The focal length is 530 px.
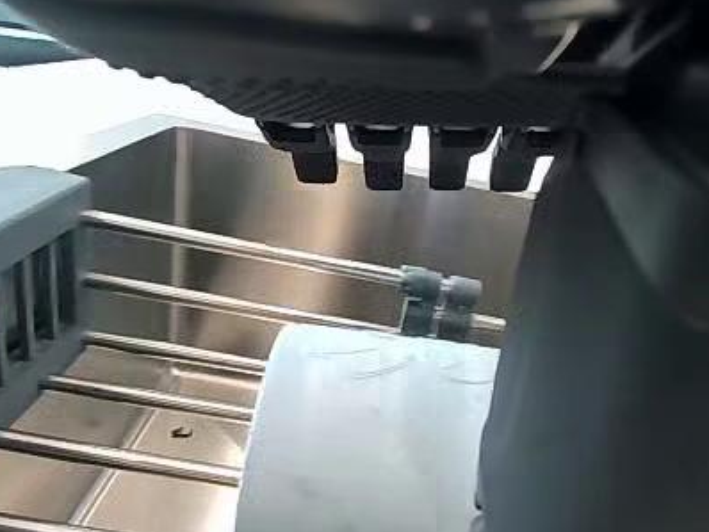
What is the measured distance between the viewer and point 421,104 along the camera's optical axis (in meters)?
0.06

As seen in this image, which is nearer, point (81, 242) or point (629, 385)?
point (629, 385)

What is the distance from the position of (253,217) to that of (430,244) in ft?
0.41

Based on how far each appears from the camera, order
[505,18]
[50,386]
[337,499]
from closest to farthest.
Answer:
1. [505,18]
2. [337,499]
3. [50,386]

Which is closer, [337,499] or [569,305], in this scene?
[569,305]

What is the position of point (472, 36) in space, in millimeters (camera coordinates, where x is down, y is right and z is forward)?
(-21, 11, 47)

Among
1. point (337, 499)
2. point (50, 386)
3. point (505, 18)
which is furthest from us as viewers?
point (50, 386)

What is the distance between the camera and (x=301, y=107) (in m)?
0.07

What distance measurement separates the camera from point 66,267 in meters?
0.22

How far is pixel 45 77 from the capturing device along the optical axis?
0.43 meters

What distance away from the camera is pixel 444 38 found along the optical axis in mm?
48

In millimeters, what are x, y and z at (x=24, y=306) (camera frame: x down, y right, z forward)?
(14, -113, 198)

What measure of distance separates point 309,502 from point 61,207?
14.0cm

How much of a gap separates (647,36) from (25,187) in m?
0.21

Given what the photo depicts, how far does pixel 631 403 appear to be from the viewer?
0.166ft

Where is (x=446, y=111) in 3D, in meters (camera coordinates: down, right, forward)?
(-0.020, 0.012, 0.066)

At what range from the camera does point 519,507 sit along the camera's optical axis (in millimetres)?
67

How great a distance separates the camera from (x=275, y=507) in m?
0.14

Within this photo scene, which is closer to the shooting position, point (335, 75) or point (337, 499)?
point (335, 75)

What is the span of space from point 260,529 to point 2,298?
117 mm

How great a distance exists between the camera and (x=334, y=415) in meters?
0.14

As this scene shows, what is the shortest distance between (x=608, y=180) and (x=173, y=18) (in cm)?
4.4
